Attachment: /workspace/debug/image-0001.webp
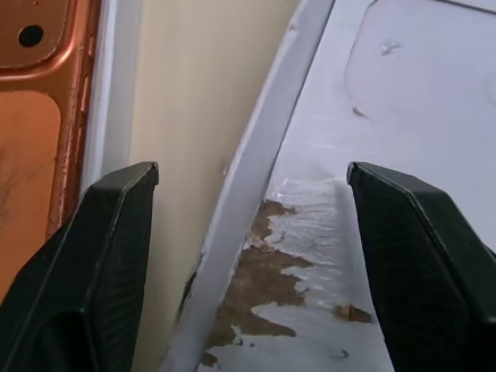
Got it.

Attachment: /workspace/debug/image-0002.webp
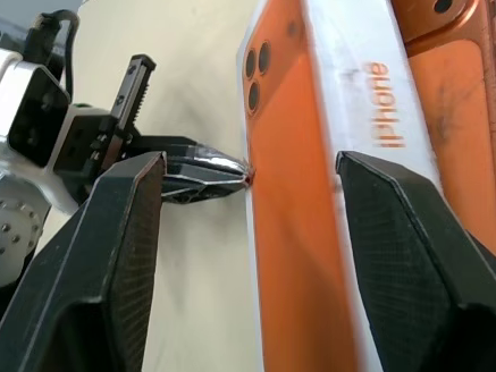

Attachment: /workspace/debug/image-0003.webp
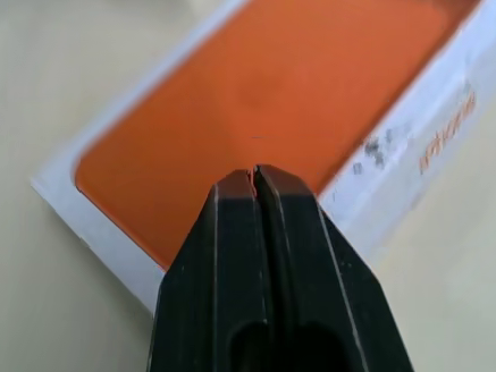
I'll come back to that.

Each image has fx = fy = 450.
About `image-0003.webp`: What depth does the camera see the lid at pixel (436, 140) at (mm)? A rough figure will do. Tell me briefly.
Somewhere near 126 millimetres.
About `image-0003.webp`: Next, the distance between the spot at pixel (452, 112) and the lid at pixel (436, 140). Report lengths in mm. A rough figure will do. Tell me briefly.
About 9 millimetres, straight-line.
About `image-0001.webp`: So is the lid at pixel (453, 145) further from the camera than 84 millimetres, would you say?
Yes
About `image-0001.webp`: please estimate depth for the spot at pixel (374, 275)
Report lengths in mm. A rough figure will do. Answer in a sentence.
The camera is 88 millimetres from the spot at pixel (374, 275).
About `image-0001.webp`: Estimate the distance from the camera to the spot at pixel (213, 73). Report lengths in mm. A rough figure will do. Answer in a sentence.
It's roughly 132 millimetres from the lens.
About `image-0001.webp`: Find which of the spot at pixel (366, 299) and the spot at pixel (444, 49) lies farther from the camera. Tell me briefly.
the spot at pixel (444, 49)
